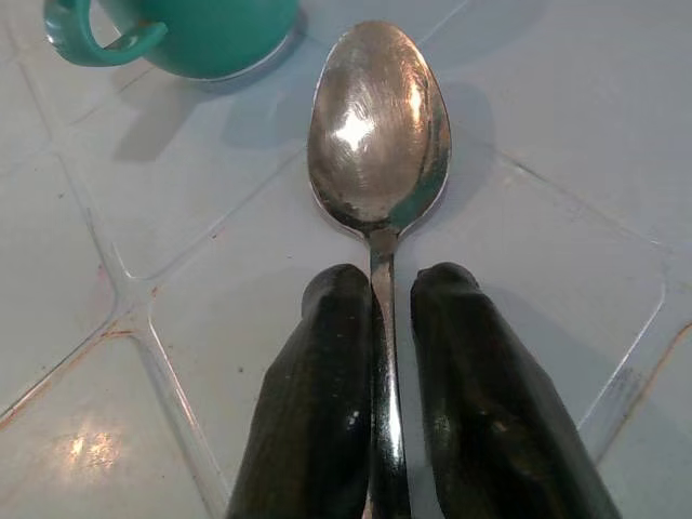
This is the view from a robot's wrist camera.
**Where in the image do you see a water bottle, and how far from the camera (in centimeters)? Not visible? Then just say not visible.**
not visible

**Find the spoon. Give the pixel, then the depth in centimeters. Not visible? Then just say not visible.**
x=380, y=119, 11.7 cm

